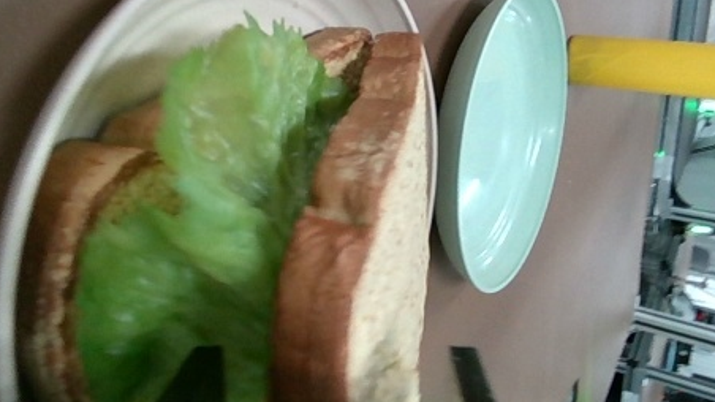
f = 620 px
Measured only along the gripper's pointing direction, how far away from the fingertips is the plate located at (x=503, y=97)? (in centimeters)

That'd be 27.1cm.

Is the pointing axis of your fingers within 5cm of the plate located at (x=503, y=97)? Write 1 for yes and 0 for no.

0

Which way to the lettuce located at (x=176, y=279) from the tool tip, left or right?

I'd say left.

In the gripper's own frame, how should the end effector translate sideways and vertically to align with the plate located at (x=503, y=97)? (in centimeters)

It's 10.1cm right and 7.1cm up.

